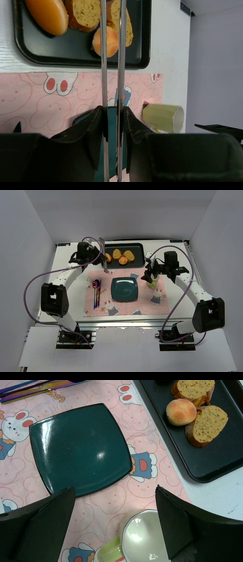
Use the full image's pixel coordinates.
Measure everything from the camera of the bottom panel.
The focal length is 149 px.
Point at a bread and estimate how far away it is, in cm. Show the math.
Location: (181, 412)
Endpoints: (166, 415), (196, 408)
Span in pixels = √((196 − 166)² + (415 − 408)²) = 31 px
Actual span ≈ 6.7 cm
Depth = focal length × actual span ÷ span in pixels = 149 × 6.7 ÷ 31 = 32.2 cm
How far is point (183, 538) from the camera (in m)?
0.082
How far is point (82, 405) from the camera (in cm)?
34.6
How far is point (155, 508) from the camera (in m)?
0.317
